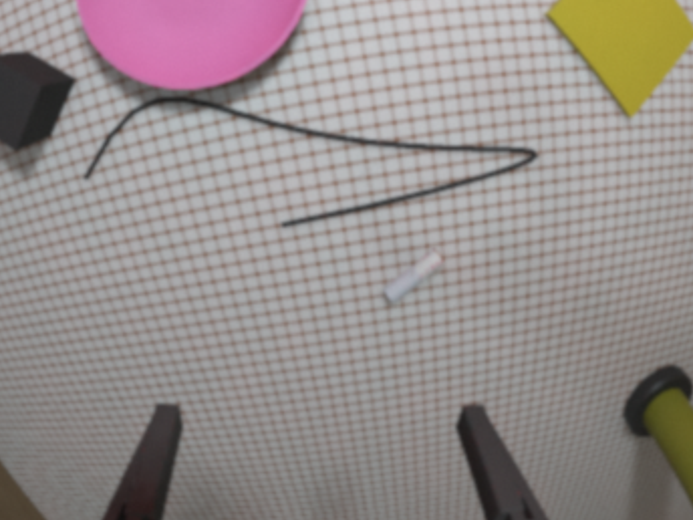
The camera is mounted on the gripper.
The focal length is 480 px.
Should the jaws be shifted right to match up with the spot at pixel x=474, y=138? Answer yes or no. yes
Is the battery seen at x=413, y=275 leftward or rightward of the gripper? Measured against the claw, the battery seen at x=413, y=275 lies right.
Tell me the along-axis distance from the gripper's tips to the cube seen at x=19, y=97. The gripper's remaining advance to be level with the cube seen at x=19, y=97 is 20.3 cm.
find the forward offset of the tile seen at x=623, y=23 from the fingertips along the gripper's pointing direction Moving straight along its axis, the tool tip reaches the level of the tile seen at x=623, y=23 after 22.4 cm.
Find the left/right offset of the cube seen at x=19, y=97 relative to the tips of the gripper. Centering the tool tip on the cube seen at x=19, y=97 calls for a sideways translation of 18.7 cm to the left.
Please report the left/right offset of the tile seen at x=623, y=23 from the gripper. The side-to-side move that centers the gripper on the tile seen at x=623, y=23 is 23.2 cm to the right.
